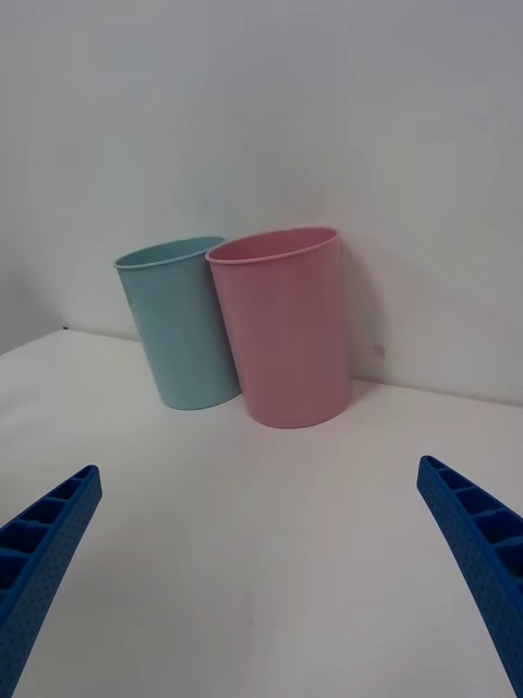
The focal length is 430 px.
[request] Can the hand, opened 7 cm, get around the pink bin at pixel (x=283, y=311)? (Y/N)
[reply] N
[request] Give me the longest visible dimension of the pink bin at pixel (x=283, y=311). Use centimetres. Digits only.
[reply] 26.5
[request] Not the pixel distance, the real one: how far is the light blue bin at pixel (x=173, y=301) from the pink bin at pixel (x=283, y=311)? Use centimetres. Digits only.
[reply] 16.1
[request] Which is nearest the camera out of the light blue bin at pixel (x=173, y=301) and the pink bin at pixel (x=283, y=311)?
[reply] pink bin
